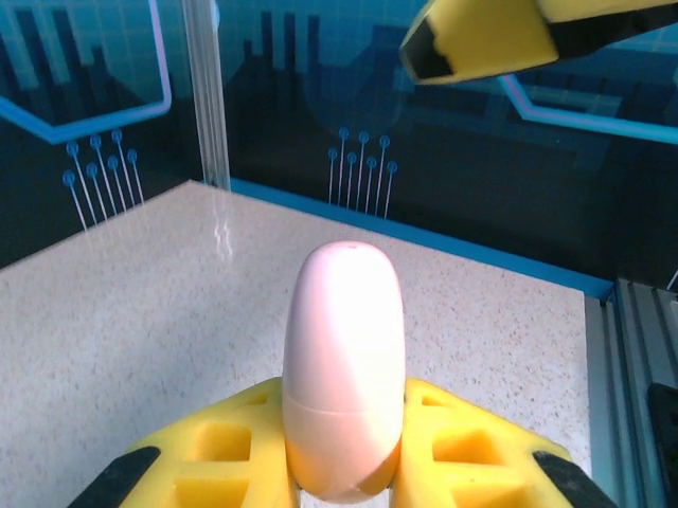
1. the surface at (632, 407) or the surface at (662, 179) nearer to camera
The surface at (632, 407).
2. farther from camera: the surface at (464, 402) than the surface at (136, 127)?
No.
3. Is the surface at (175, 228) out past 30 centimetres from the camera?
Yes.
